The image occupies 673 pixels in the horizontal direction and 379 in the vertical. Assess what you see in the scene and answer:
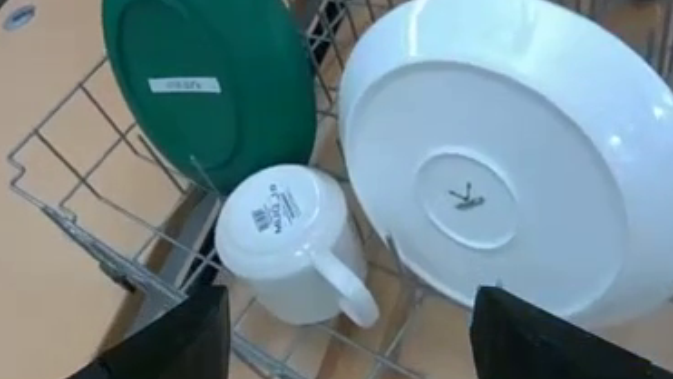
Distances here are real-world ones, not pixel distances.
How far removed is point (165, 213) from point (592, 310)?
0.451m

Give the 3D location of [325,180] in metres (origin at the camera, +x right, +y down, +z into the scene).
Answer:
(-0.009, -0.006, 0.429)

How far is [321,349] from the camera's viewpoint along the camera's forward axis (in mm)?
499

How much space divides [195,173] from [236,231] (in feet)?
0.455

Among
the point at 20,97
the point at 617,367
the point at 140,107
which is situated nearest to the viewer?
the point at 617,367

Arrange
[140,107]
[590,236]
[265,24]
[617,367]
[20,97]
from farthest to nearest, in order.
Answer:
[20,97] → [140,107] → [265,24] → [590,236] → [617,367]

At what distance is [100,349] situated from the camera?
1.844ft

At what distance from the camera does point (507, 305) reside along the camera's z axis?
9.7 cm

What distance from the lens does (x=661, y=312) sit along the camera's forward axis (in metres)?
0.446

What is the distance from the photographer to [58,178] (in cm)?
74.3

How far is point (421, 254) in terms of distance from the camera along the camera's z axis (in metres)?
0.404

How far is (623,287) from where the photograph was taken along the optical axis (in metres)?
0.318

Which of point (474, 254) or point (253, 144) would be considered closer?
point (474, 254)

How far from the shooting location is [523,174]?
32.0 cm

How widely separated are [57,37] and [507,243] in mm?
928

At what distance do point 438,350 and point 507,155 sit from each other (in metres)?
0.213

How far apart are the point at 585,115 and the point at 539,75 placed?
0.090 feet

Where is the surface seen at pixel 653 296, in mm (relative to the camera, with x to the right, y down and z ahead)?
(166, 57, 322)

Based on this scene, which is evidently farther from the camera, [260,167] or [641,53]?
[641,53]

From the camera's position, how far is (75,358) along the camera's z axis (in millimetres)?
561

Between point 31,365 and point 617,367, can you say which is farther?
point 31,365

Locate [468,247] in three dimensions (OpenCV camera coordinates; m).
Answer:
(0.081, 0.036, 0.370)

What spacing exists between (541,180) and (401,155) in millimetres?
86
